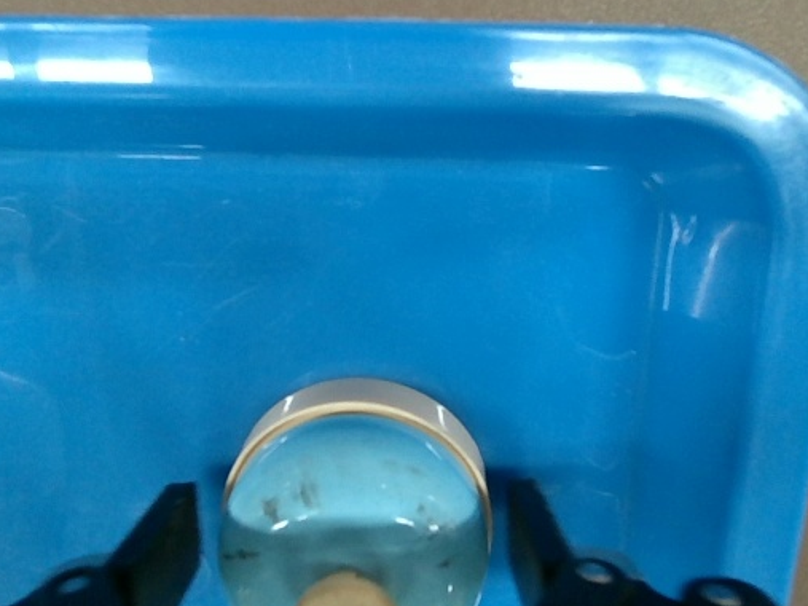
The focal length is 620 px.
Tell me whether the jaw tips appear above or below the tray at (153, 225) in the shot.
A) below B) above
A)
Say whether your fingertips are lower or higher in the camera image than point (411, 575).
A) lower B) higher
B)
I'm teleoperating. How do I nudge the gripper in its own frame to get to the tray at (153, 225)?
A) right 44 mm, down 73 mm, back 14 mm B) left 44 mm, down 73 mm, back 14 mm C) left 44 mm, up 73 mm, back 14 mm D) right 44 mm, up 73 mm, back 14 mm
C)
